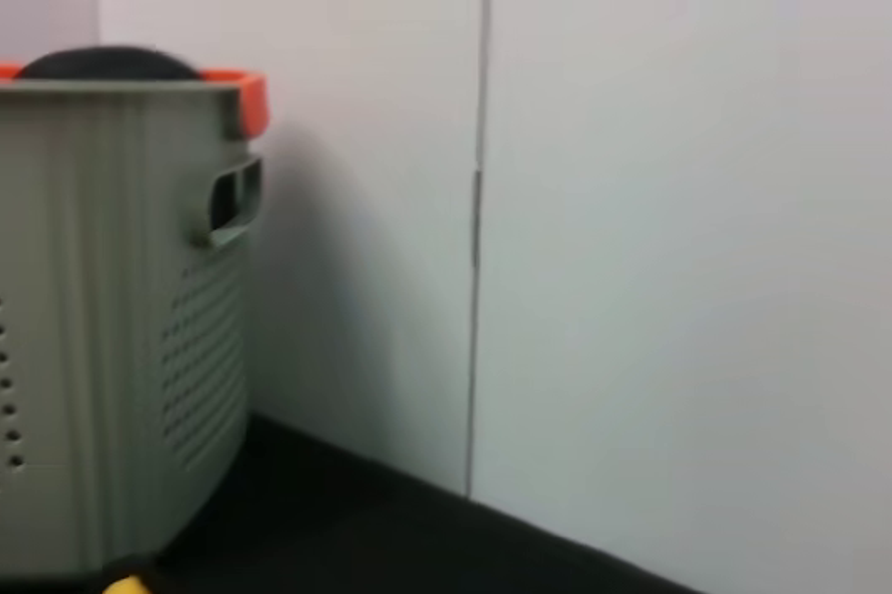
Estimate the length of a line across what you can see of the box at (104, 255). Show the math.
Physical span ≈ 18.8 cm
Opposite edges: (104, 76), (104, 567)
Apparent span = 567 − 76 = 491 px
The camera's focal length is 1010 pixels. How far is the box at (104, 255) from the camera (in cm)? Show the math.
Depth = focal length × physical span ÷ apparent span = 1010 × 18.8 ÷ 491 = 38.7 cm
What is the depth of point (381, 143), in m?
0.513
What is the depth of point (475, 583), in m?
0.442
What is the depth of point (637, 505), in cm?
45.0
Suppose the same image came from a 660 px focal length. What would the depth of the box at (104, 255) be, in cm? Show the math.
Depth = focal length × physical span ÷ apparent span = 660 × 18.8 ÷ 491 = 25.3 cm
